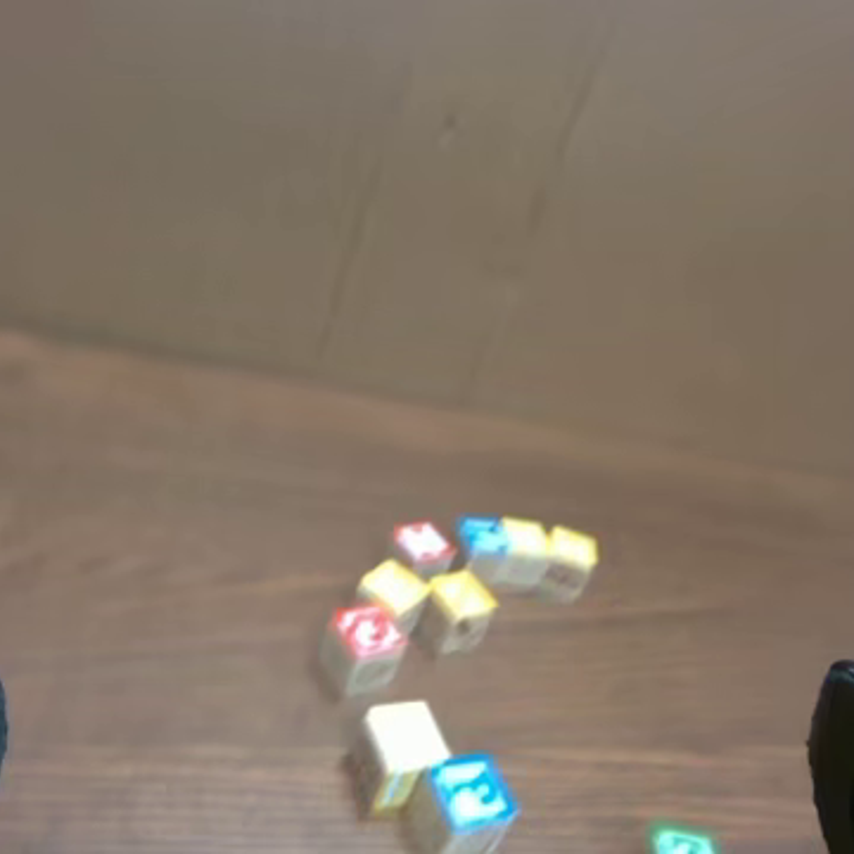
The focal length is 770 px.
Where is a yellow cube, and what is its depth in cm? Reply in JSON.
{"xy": [390, 589], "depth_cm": 40.8}
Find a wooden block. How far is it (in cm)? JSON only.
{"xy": [402, 746], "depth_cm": 32.4}
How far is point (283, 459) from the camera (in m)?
0.544
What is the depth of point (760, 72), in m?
0.616
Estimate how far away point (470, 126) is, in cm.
58.4
